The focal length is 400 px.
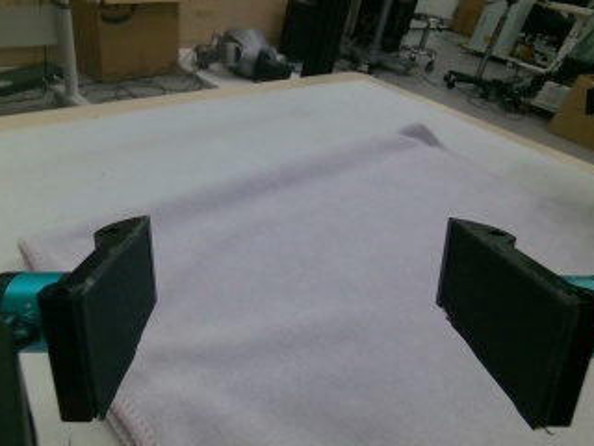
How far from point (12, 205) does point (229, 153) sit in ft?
0.53

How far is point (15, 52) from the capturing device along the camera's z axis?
181.4cm

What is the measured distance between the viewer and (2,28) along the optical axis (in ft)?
4.61

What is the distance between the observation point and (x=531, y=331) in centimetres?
7.4

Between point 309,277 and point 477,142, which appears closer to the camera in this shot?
point 309,277

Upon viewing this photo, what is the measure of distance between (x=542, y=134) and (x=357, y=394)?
10.365ft

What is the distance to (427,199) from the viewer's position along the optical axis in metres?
0.33

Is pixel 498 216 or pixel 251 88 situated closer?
pixel 498 216

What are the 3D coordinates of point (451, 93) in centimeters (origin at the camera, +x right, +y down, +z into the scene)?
(118.3, -99.3, 321.7)

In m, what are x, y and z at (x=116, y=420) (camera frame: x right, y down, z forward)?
(-0.066, 0.072, 0.141)

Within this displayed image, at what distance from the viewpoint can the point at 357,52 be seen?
3313 mm

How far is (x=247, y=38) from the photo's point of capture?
2420 mm

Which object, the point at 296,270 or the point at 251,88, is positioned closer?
the point at 296,270

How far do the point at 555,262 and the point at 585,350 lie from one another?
26.3 cm

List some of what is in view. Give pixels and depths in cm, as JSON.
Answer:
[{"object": "towel", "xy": [310, 270], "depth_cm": 23.2}]

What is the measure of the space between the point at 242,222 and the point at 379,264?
89mm

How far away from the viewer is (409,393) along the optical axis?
181 millimetres

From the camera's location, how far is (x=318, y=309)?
0.684 ft
